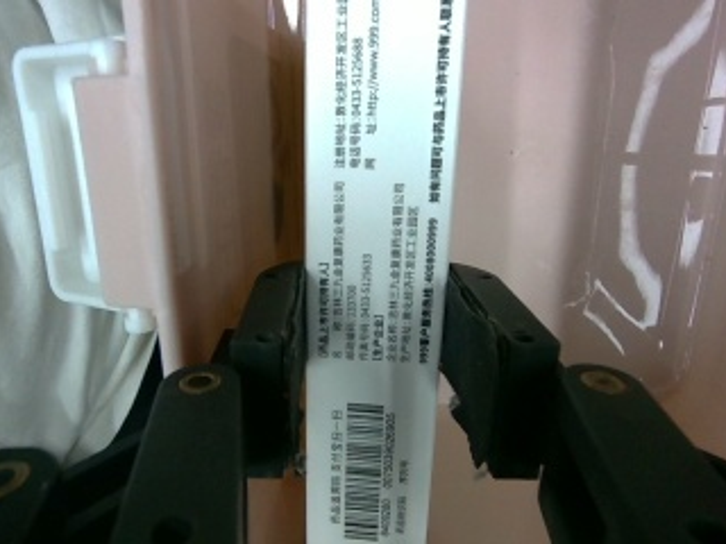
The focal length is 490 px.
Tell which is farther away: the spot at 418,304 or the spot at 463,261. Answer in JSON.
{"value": "spot at 463,261"}

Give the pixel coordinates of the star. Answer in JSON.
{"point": null}

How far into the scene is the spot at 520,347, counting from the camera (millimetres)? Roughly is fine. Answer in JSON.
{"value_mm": 73}

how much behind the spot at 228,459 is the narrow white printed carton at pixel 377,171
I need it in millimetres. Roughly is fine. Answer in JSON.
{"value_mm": 27}

